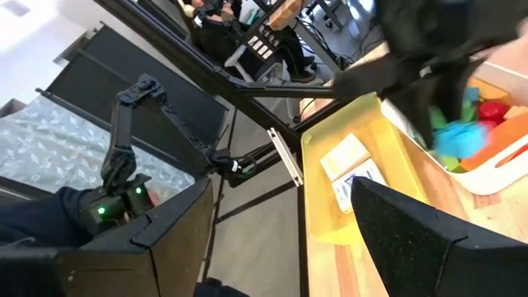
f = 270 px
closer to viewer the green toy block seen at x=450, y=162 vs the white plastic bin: The white plastic bin.
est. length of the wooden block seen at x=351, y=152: 9 cm.
